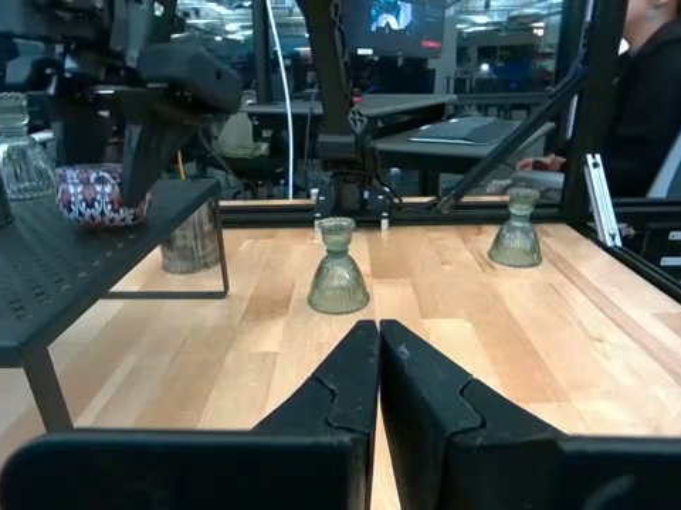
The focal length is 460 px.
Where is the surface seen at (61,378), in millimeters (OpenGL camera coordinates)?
(-246, -109, -396)

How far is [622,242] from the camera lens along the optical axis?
27.34 inches

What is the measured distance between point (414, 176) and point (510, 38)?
6.324 feet

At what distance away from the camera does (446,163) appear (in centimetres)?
107.6

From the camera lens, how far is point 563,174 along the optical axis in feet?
2.575

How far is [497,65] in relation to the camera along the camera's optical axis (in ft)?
8.785

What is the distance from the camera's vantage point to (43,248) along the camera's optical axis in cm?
30.0

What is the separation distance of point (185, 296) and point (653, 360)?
1.582ft

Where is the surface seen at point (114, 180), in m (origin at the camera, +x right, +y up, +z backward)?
(-0.158, 0.052, -0.316)

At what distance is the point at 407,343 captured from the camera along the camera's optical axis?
0.294 feet

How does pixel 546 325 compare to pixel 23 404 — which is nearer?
pixel 23 404

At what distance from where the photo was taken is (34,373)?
0.656ft

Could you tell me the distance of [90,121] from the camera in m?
0.338

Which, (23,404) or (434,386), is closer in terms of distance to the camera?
(434,386)

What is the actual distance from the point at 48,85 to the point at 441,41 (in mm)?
2388

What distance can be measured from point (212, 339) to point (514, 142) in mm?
536

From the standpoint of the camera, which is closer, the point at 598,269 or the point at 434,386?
the point at 434,386
